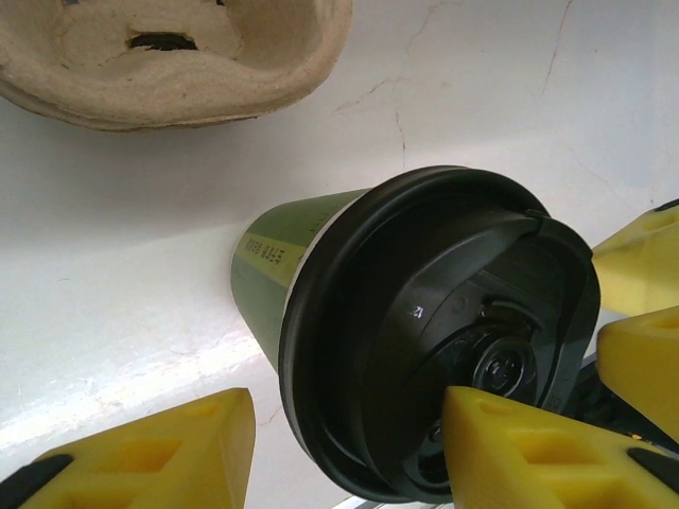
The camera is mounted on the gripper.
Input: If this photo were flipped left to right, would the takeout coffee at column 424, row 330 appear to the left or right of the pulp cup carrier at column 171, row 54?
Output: left
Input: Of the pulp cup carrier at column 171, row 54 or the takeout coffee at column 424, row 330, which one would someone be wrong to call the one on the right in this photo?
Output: the pulp cup carrier
